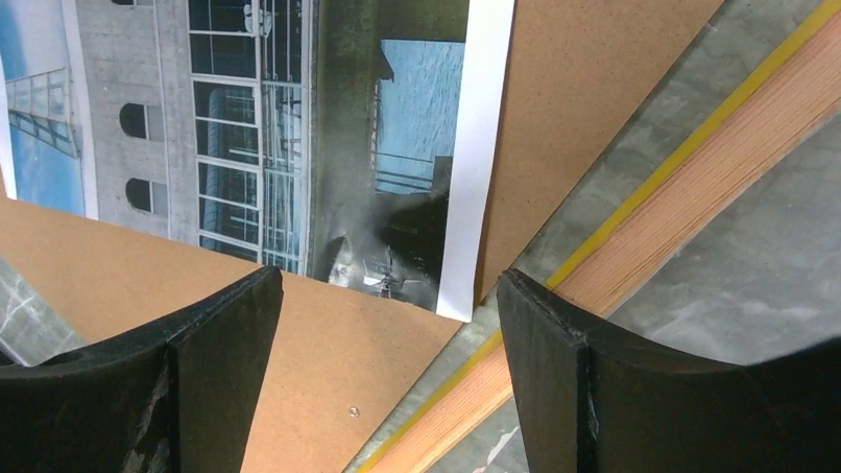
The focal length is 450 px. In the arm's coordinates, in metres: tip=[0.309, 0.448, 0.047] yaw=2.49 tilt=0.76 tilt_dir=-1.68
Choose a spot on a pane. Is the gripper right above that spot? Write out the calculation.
Pane: at (224, 141)
Going straight down, the gripper lands at: (427, 251)
Offset right in the picture ~ -0.100 m
Offset up in the picture ~ 0.040 m
Picture right, in the arm's axes = (cos(yaw), sin(yaw)) = (cos(2.49), sin(2.49)) = (-0.795, 0.606)
Picture up, in the arm's axes = (-sin(yaw), cos(yaw)) = (-0.606, -0.795)
Move = offset right * picture right + offset up * picture up = -0.100 * (-0.795, 0.606) + 0.040 * (-0.606, -0.795) = (0.055, -0.092) m
New position = tip + move = (0.309, 0.448) + (0.055, -0.092) = (0.364, 0.356) m
Length of the move = sqrt(0.055**2 + (-0.092)**2) = 0.107 m
Lined up (within 0.02 m)? 0.107 >= 0.02, so no
